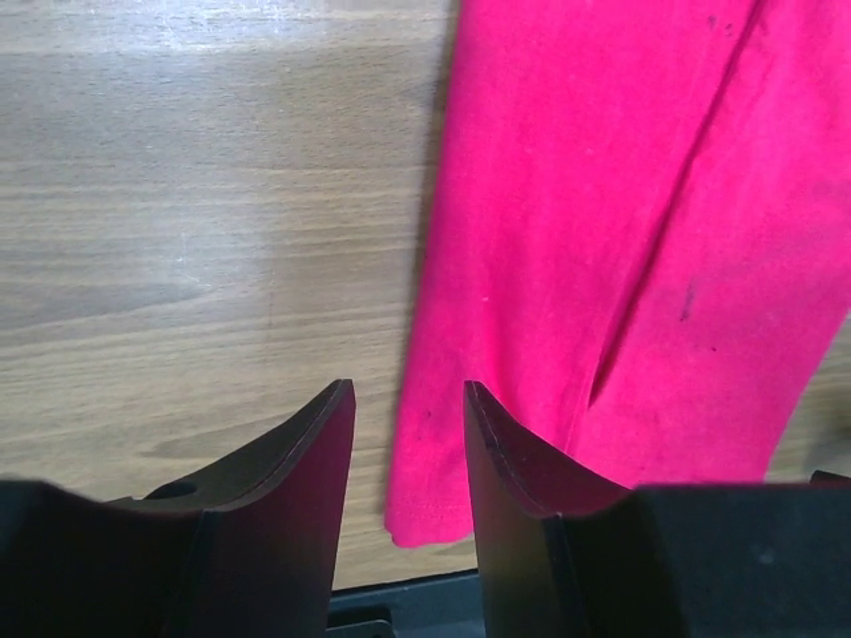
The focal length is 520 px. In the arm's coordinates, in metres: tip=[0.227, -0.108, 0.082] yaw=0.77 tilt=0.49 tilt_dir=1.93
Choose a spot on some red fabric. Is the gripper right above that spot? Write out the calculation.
Red fabric: at (636, 271)
Where the gripper would land: (376, 301)
Error right in the picture ≈ 0.112 m
Error up in the picture ≈ 0.007 m
Picture right, in the arm's axes = (cos(yaw), sin(yaw)) = (cos(0.77), sin(0.77)) = (0.718, 0.696)
Picture up, in the arm's axes = (-sin(yaw), cos(yaw)) = (-0.696, 0.718)
Move = error right × picture right + error up × picture up = 0.112 × (0.718, 0.696) + 0.007 × (-0.696, 0.718) = (0.076, 0.083) m
Target = tip + move = (0.227, -0.108) + (0.076, 0.083) = (0.303, -0.025) m
Length of the move = √(0.076² + 0.083²) = 0.113 m
Lined up (within 0.02 m)? 0.113 ≥ 0.02, so no
